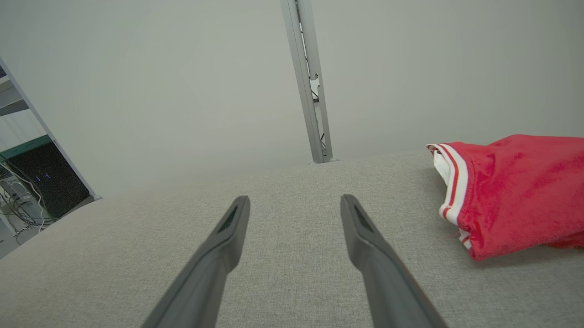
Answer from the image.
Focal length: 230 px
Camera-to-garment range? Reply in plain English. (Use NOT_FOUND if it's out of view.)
The camera sees the garment at a depth of 19.6 cm.

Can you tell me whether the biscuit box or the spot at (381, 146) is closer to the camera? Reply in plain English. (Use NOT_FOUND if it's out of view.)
NOT_FOUND

